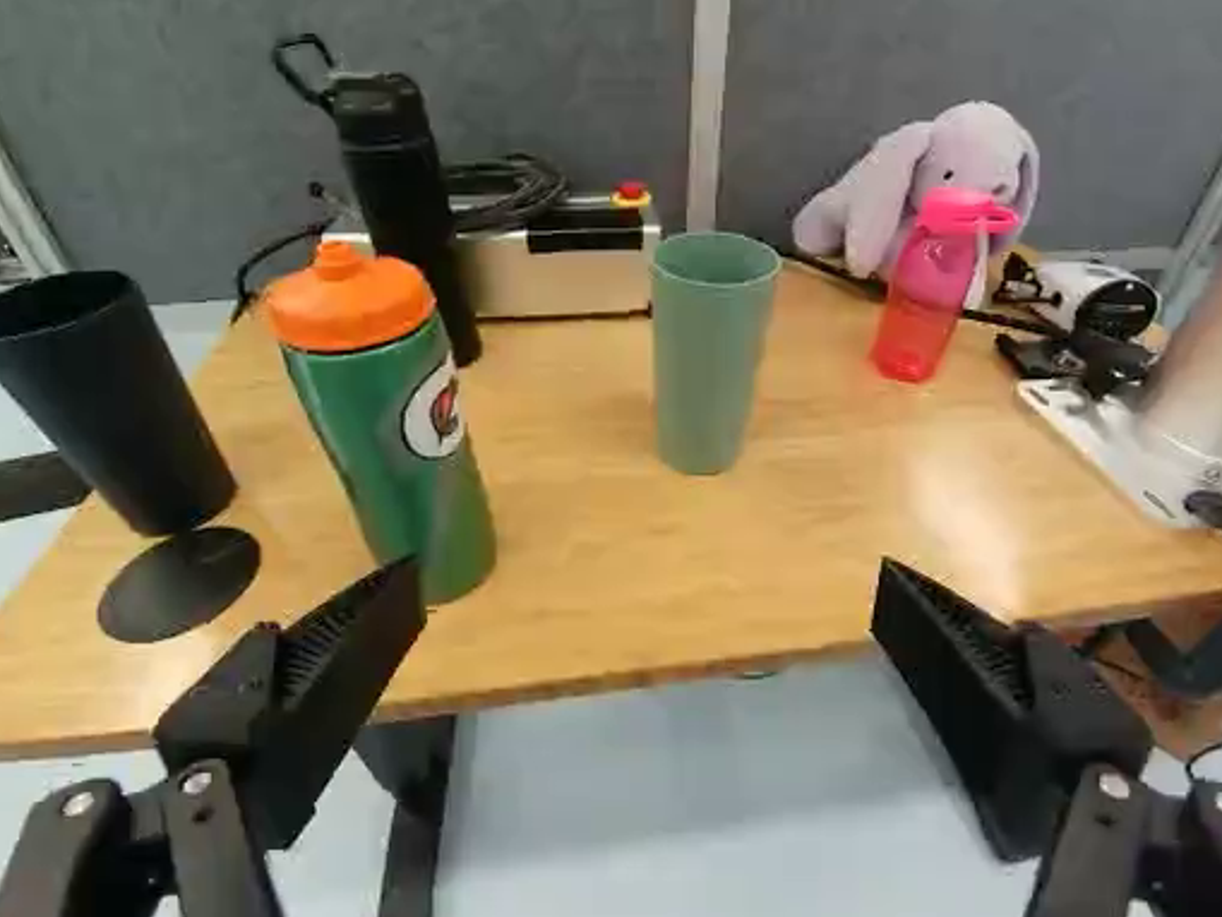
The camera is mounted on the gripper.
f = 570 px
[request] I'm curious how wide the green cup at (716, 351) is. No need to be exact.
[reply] To grasp the green cup at (716, 351), the gripper must open about 3 inches.
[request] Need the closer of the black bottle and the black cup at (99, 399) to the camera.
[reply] In this photo, of the black bottle and the black cup at (99, 399), the one closer to the camera is the black cup.
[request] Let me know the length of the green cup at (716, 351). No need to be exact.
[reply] Tip to tip, the green cup at (716, 351) measures about 7 inches.
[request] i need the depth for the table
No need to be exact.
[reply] The table lies at roughly 16 inches from the camera.
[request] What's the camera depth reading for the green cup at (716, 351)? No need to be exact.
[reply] The green cup at (716, 351) is at a depth of 15 inches.
